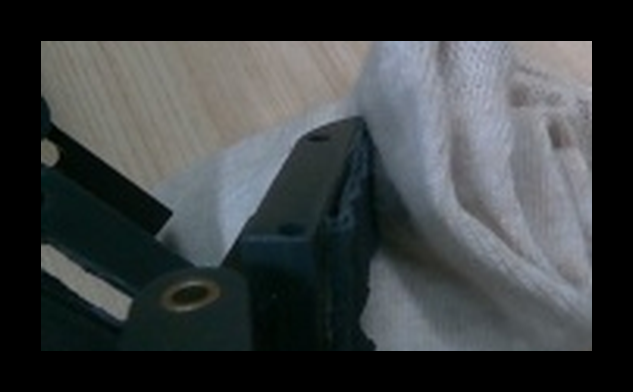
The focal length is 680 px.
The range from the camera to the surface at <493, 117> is 84 millimeters.
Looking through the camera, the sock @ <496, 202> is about 82 millimeters away.
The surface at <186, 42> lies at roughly 162 millimeters from the camera.
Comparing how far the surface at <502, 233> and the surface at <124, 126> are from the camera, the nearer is the surface at <502, 233>.
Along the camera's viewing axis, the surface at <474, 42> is 87 millimeters out.
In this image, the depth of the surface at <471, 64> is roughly 86 millimeters.
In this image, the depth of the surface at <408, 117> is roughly 84 millimeters.
